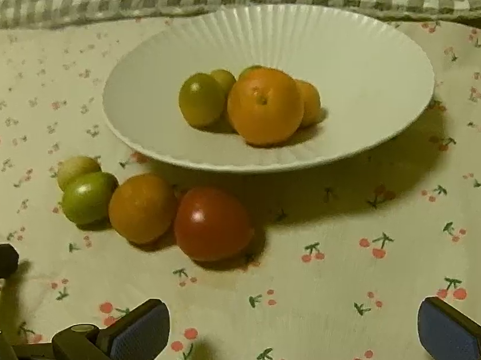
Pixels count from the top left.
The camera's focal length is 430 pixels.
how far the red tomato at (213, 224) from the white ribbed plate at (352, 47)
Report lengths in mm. The distance is about 185 millimetres.
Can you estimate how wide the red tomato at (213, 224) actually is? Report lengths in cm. 3.8 centimetres
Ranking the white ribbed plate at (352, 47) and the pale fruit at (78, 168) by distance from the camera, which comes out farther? The farther one is the white ribbed plate.
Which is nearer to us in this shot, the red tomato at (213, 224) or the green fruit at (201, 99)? The red tomato is nearer.
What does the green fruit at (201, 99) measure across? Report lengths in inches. I'd say 1.1 inches.
